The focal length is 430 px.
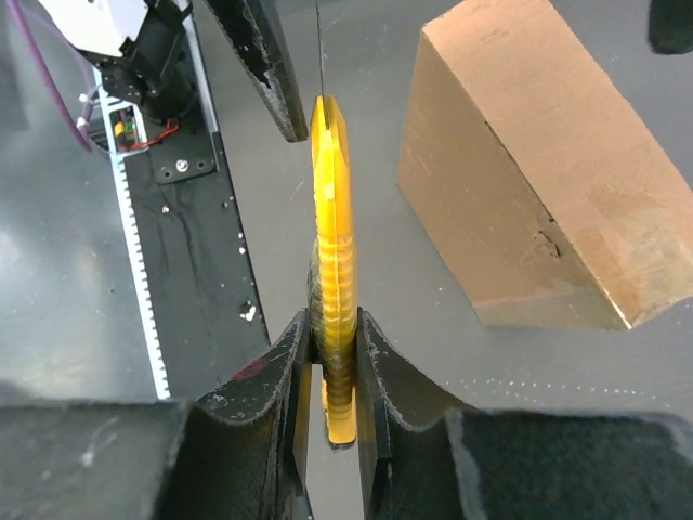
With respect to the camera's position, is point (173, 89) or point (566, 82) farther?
point (173, 89)

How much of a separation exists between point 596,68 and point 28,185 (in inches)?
22.45

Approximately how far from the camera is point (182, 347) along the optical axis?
0.46m

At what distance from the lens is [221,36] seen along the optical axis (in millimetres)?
508

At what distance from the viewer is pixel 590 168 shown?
0.20m

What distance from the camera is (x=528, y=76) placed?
209 millimetres

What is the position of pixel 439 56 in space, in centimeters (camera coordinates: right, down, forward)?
(4.8, -10.6, 21.6)

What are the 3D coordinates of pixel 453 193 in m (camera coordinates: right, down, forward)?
(0.079, -0.052, 0.315)

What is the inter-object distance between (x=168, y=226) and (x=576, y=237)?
41.2 centimetres

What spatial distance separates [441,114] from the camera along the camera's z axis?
10.03 inches

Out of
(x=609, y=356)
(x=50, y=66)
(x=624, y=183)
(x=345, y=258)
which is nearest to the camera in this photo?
(x=345, y=258)

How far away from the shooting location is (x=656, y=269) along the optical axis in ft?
0.64

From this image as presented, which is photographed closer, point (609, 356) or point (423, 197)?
point (423, 197)

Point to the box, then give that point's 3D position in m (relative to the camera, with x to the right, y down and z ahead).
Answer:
(541, 164), at (0.094, -0.048, 0.203)

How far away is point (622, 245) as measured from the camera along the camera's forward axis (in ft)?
0.64

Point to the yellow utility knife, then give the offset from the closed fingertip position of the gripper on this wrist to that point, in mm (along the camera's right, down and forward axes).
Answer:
(334, 238), offset (1, -26, -51)

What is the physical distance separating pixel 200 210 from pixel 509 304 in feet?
1.11

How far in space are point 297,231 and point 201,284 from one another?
0.391 feet

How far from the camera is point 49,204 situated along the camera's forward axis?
0.49 metres
